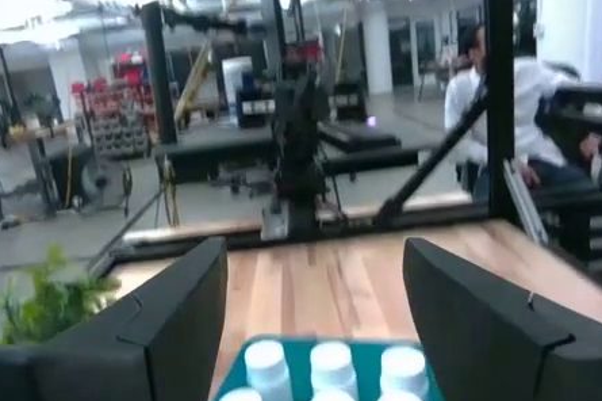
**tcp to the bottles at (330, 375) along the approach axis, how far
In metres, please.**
0.189 metres or so.

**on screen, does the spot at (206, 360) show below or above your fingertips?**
The spot at (206, 360) appears below the fingertips in the photo.

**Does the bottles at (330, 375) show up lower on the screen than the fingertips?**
Yes.

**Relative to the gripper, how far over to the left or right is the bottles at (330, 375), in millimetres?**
That's 34 millimetres to the right.

